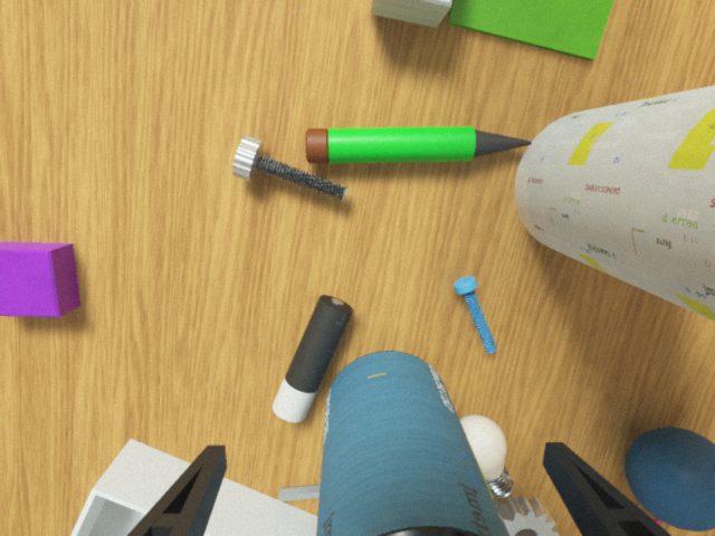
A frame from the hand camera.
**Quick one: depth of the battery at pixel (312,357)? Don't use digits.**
Twenty-two centimetres

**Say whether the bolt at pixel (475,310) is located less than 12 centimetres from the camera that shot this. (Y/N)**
N

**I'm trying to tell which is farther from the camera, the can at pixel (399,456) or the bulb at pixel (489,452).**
The bulb

